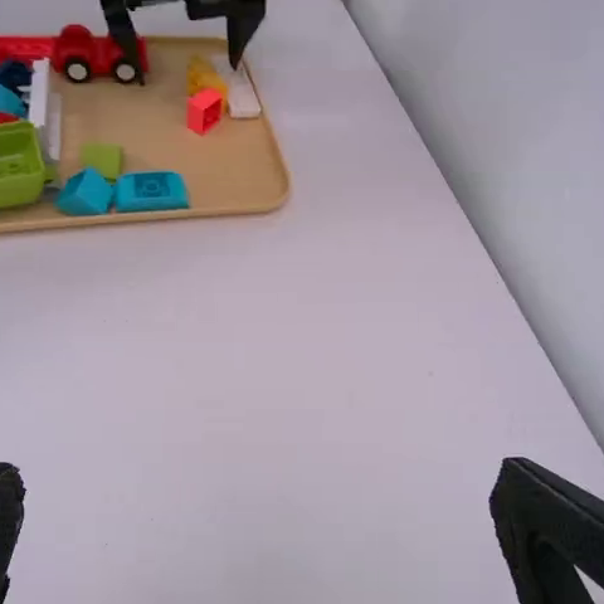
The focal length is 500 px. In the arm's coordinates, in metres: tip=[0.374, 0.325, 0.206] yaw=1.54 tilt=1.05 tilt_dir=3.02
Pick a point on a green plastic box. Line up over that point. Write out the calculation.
Green plastic box: pixel (0, 173)
Where the gripper would land: (199, 588)
Offset right in the picture ≈ -0.188 m
Offset up in the picture ≈ 0.298 m
Picture right, in the arm's axes = (cos(yaw), sin(yaw)) = (cos(1.54), sin(1.54)) = (0.031, 1.000)
Picture up, in the arm's axes = (-sin(yaw), cos(yaw)) = (-1.000, 0.031)
Move = offset right * picture right + offset up * picture up = -0.188 * (0.031, 1.000) + 0.298 * (-1.000, 0.031) = (-0.304, -0.179) m
Target = tip + move = (0.374, 0.325) + (-0.304, -0.179) = (0.070, 0.146) m
Length of the move = sqrt((-0.304)^2 + (-0.179)^2) = 0.353 m
Lined up before moving (within 0.02 m)? 0.353 >= 0.02, so no
